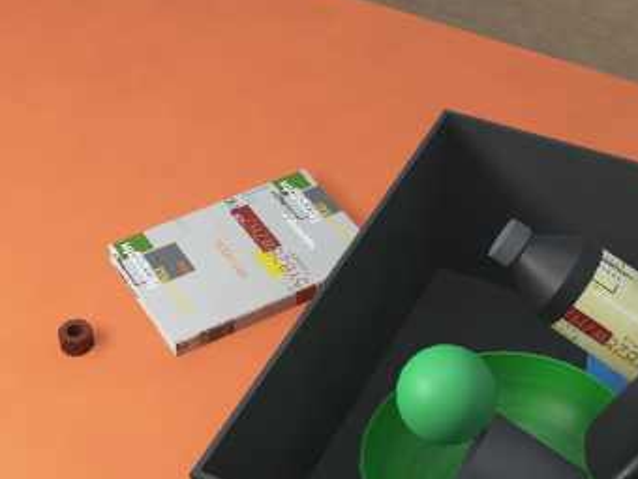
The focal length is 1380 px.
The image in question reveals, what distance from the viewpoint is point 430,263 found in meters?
1.173

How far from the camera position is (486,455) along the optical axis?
0.910 meters

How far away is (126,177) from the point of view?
1304mm

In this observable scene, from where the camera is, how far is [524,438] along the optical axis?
927mm

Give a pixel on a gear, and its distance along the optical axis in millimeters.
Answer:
[75,337], 1128 millimeters

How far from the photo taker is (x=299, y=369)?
0.945 m

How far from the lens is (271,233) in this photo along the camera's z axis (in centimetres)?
121.8

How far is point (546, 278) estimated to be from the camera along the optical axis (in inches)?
35.75

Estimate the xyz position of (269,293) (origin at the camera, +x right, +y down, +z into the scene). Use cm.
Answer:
(-4.2, 4.6, 116.2)

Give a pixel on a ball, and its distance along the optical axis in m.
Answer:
[447, 395], 0.892 m

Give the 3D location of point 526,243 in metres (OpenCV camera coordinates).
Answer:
(0.138, 0.002, 0.920)

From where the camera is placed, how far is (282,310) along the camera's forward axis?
1.168 metres

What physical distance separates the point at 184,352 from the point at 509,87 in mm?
472
